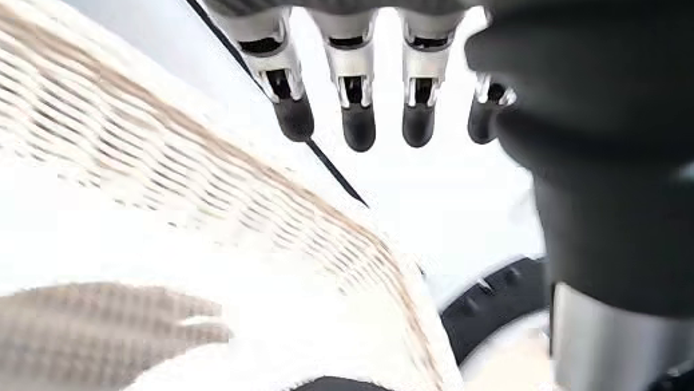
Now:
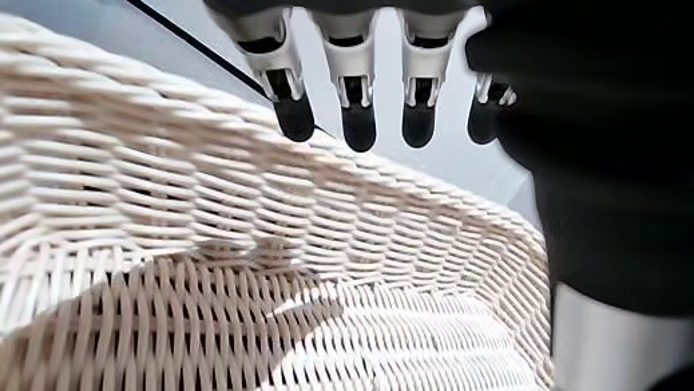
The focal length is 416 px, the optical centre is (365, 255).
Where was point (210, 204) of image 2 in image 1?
[55, 110]
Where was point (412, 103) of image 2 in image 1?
on the gripper
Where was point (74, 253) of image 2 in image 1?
out of view
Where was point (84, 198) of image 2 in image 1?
out of view
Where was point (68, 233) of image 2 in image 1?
out of view
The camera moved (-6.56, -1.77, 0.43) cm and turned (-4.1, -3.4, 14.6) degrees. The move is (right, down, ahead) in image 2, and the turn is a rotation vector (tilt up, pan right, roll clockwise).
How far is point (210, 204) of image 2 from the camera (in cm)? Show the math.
In image 1: (55, 110)
Lens distortion: small
Corrected for the turn = (55, 110) rotated by (4.1, 3.4, -14.6) degrees = (57, 162)
Parallax in x = 57 - 210 = -153 px
Pixels from centre = 57 - 365 = -308 px
Depth = (focal length · move right - pixels from centre · move ahead) / parallax = (416 · (-6.56) - (-308) · 0.43) / (-153) = (-2728.96 - (-132.44)) / (-153) = -2596.52 / (-153) = 17.0 cm
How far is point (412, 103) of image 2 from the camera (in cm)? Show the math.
In image 1: it moves with the camera, so can't triangulate
Estimated depth ≈ 14.8 cm
